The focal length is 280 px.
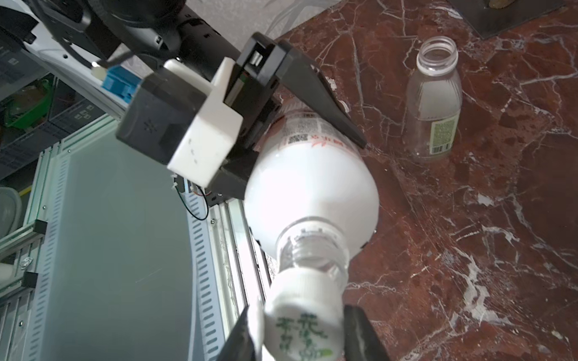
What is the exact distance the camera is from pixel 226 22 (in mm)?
709

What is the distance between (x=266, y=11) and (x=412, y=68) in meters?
0.411

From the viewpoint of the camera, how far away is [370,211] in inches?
5.93

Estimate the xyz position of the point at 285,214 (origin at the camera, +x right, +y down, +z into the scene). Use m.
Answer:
(-0.001, 0.015, 0.139)

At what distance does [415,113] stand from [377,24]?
0.345 meters

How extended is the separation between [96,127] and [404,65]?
32.37 inches

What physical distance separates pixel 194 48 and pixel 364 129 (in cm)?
37.1

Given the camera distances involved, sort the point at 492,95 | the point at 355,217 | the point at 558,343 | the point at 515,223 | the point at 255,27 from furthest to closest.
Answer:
the point at 255,27, the point at 492,95, the point at 515,223, the point at 558,343, the point at 355,217

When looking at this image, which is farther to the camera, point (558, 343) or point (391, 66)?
point (391, 66)

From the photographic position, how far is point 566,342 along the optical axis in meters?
0.316

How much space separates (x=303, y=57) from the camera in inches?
6.96

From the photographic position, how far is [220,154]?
132 millimetres

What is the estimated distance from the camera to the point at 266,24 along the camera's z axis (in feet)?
2.428

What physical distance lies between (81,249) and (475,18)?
92.2 cm

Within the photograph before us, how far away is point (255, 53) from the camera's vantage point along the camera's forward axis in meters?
0.184

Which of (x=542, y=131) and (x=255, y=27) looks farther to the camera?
(x=255, y=27)

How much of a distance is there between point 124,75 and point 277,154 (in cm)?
7.9

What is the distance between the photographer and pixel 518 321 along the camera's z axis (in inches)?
13.27

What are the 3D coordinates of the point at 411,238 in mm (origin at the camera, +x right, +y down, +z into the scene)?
(178, 77, 413)

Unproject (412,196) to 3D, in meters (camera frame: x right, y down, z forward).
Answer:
(0.191, 0.022, 0.434)

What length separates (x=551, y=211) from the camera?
0.361 meters

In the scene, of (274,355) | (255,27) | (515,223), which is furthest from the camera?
(255,27)

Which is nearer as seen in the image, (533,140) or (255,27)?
(533,140)
